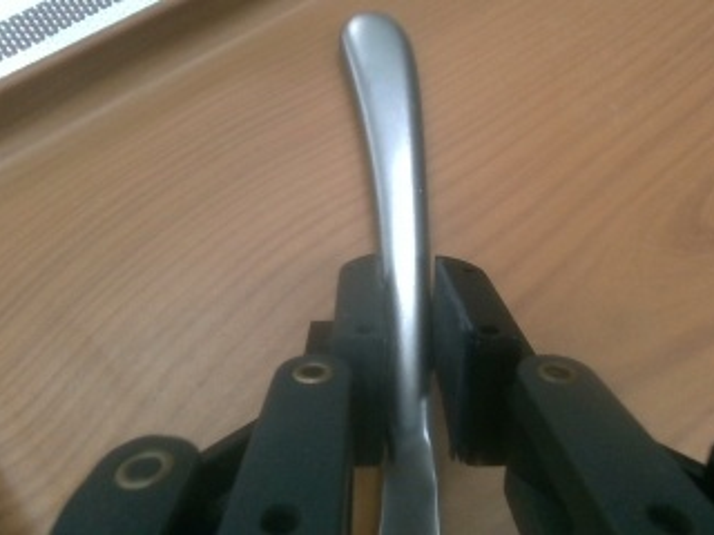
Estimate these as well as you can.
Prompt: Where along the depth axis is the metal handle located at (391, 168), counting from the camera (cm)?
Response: About 10.2 centimetres

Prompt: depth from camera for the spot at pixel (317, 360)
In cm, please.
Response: About 7.0 centimetres

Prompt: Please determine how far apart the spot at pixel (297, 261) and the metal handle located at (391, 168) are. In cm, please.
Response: About 3.2 centimetres

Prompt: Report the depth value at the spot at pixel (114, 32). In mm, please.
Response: About 115 millimetres

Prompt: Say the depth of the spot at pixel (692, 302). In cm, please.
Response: About 12.2 centimetres

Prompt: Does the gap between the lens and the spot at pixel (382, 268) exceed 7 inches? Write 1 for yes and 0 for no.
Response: 0

